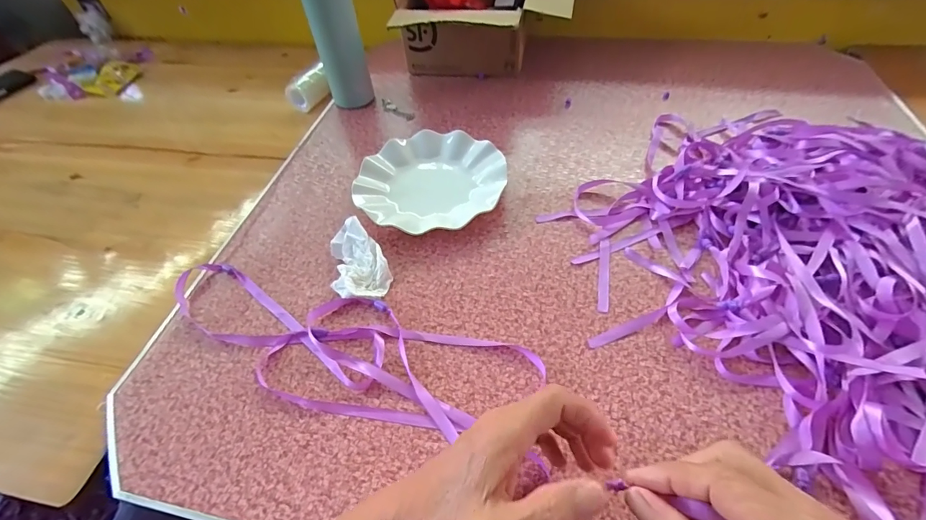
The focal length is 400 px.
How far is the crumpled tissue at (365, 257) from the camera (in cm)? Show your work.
Edge pixels: (355, 215), (355, 297)
Actual size ≈ 8.8 cm
Size in the image = 297 − 215 = 82 px
Depth = focal length × actual size ÷ size in the image = 400 × 8.8 ÷ 82 = 42.9 cm
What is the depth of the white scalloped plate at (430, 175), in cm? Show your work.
Edge pixels: (351, 192), (507, 170)
Actual size ≈ 19.9 cm
Size in the image = √((507 − 351)² + (192 − 170)²) = 158 px
Depth = focal length × actual size ÷ size in the image = 400 × 19.9 ÷ 158 = 50.4 cm
